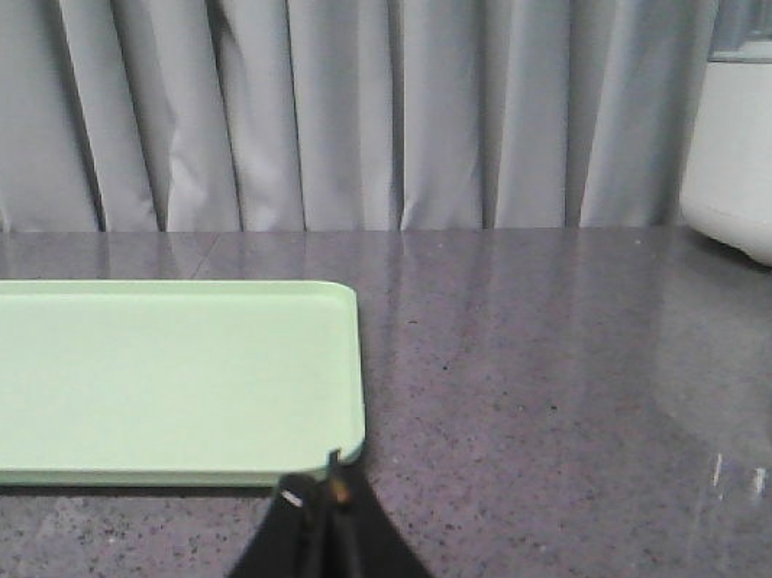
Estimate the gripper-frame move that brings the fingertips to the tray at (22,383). Left: 166 mm, down: 98 mm, forward: 268 mm
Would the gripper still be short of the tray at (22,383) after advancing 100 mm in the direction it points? Yes
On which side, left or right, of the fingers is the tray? Left
